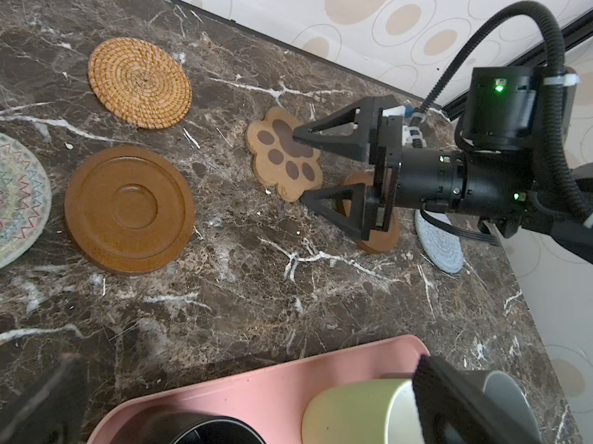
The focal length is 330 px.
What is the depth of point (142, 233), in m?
0.28
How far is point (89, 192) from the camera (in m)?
0.28
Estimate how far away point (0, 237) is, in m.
0.24
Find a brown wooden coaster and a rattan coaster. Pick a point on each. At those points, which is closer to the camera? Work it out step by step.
Brown wooden coaster: pixel (128, 202), depth ≈ 29.0 cm
Rattan coaster: pixel (141, 86), depth ≈ 34.7 cm
Depths: 29.0 < 34.7
Closer to the camera: brown wooden coaster
